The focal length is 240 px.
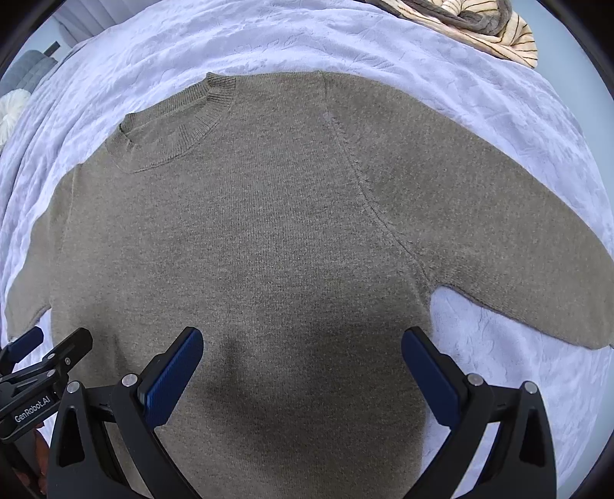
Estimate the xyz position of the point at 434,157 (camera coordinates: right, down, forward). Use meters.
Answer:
(0.107, -0.084, 0.157)

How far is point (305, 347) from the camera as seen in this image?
0.14 m

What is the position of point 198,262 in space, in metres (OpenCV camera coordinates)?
(-0.073, 0.001, 0.157)

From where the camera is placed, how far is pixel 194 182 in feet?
0.56

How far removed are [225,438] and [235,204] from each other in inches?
6.65

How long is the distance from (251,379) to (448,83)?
0.35 m

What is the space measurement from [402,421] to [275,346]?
100 millimetres

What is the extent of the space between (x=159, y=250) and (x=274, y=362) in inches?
4.76

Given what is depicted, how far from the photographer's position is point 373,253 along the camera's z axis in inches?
5.78

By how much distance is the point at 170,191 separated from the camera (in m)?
0.17

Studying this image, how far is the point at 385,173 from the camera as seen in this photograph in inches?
6.22

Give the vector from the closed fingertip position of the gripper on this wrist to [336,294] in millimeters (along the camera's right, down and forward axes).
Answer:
(20, -16, 14)

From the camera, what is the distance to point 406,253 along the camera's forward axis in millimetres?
145

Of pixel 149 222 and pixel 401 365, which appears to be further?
pixel 149 222

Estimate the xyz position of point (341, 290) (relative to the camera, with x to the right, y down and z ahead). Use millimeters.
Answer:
(25, 18, 143)

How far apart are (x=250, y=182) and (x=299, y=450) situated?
191 millimetres

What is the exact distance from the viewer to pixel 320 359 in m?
0.13

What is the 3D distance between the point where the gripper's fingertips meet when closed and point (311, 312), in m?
0.01

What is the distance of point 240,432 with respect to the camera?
12.7 cm

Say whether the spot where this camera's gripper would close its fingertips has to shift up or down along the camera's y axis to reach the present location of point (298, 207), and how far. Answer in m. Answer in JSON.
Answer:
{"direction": "up", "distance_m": 0.073}

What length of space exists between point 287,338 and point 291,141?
0.469 feet

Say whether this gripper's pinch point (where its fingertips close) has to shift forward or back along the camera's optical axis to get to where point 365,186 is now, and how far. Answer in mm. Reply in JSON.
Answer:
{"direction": "forward", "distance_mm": 28}

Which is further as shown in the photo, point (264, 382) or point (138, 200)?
point (138, 200)

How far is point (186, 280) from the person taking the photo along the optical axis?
0.509 ft
